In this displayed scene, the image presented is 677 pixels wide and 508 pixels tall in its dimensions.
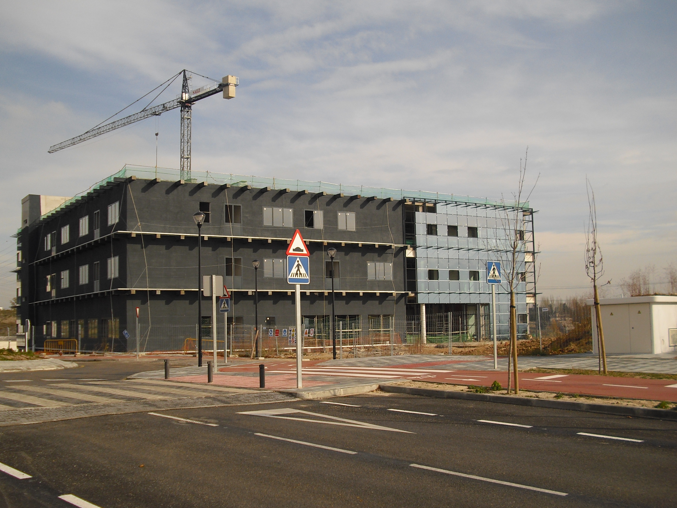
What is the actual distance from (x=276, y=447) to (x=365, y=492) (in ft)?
7.94

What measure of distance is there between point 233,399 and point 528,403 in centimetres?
652

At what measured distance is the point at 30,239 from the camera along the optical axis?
6451cm

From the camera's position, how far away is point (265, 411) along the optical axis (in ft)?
38.1

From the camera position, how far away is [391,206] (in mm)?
54812

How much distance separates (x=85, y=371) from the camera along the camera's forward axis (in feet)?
79.6

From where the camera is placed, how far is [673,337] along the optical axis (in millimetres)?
23908

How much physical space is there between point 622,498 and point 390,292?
46997mm

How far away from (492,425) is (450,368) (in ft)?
36.6

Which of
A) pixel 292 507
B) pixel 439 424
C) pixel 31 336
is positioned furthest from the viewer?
pixel 31 336

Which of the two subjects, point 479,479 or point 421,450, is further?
point 421,450

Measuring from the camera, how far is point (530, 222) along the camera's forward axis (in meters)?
58.6

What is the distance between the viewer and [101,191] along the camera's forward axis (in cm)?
4603

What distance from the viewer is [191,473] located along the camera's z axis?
6664 mm

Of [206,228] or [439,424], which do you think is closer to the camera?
[439,424]

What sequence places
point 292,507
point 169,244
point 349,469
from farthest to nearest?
point 169,244, point 349,469, point 292,507

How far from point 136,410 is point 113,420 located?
1.20m

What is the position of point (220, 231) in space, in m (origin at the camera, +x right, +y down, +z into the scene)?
(-9.44, -1.78, 45.91)

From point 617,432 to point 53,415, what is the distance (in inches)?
391

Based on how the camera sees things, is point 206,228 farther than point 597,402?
Yes

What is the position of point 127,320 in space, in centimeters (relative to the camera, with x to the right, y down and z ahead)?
(-1544, 489, 4186)

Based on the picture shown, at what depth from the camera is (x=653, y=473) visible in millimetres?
6722

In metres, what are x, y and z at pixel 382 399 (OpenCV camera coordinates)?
(1.02, 3.37, 13.36)
